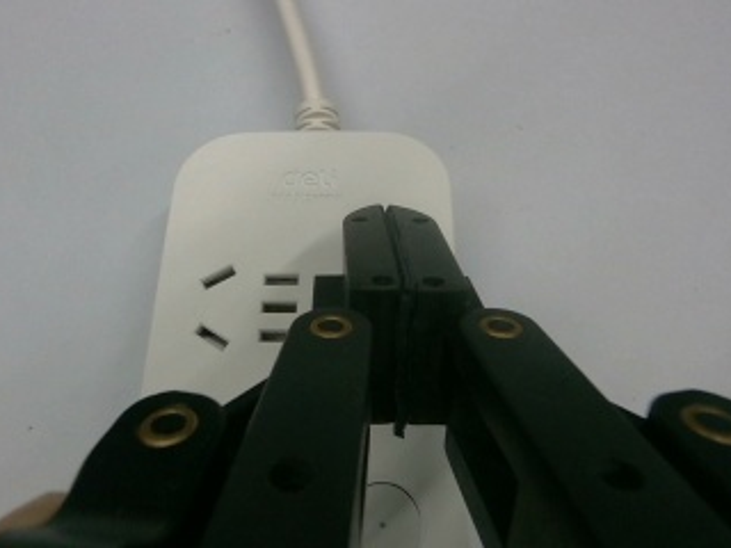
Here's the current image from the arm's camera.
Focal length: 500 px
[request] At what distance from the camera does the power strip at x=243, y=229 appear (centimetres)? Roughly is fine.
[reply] ~12cm
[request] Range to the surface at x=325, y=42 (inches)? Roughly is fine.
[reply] ~7in
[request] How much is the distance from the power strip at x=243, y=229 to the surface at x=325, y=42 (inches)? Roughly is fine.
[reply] ~4in
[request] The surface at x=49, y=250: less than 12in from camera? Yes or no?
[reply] yes
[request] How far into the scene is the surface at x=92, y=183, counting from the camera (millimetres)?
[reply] ~160mm
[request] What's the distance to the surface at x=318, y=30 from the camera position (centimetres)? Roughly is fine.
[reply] ~18cm
